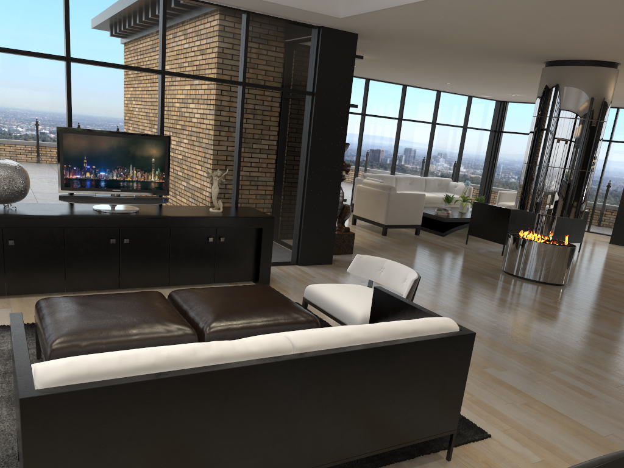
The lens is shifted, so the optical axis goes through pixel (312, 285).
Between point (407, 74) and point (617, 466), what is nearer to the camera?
point (617, 466)

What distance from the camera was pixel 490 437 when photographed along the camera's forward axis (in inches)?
126

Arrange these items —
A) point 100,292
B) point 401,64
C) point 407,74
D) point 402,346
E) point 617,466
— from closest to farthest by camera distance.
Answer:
1. point 617,466
2. point 402,346
3. point 100,292
4. point 401,64
5. point 407,74

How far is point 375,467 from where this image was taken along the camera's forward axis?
2.79m

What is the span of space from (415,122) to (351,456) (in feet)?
34.9

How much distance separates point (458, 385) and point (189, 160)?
4.04 meters

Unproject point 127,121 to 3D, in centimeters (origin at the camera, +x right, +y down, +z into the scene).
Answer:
(-182, -162, 530)

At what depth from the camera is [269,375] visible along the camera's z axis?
2147mm

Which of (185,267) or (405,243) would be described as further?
(405,243)

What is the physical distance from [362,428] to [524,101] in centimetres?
1210

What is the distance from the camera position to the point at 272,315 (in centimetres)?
351

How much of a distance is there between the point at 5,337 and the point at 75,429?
2.43 metres

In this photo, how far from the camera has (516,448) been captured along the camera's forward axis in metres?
3.11

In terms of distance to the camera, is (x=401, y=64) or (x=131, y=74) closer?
(x=131, y=74)

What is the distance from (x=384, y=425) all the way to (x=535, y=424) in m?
1.37

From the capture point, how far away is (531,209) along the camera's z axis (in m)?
6.97

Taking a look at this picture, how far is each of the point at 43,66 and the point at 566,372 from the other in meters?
5.19

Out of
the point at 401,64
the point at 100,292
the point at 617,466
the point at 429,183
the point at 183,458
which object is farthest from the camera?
the point at 429,183

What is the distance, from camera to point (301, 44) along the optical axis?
596cm

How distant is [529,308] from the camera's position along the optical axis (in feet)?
19.4

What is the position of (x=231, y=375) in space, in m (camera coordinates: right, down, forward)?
(-0.31, 0.34, 2.06)

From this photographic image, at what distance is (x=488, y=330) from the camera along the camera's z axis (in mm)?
5054

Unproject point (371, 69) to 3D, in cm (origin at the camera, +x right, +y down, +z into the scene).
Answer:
(105, -380, 946)
